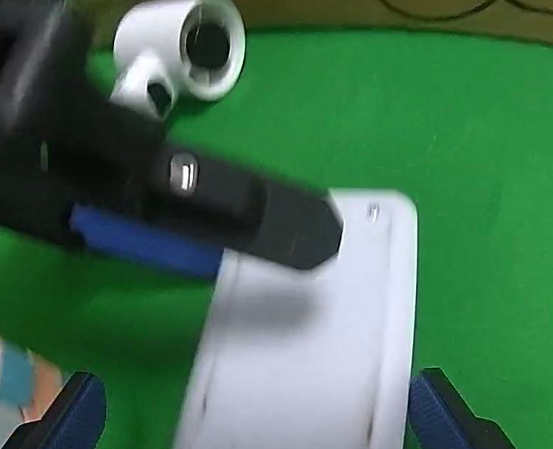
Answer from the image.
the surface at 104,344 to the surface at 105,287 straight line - 3 cm
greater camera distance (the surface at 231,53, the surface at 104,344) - the surface at 231,53
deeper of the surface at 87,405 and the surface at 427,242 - the surface at 427,242
